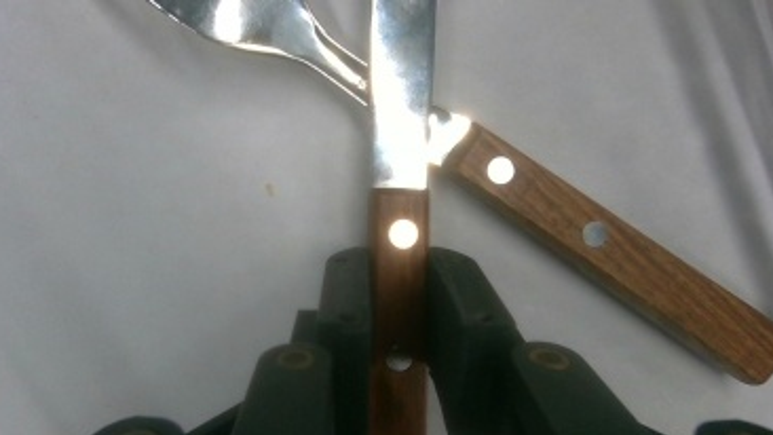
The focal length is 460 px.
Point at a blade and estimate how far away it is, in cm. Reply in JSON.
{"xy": [402, 39], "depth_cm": 8.5}
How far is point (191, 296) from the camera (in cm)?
11.0
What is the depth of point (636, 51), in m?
0.112
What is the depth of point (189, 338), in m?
0.111
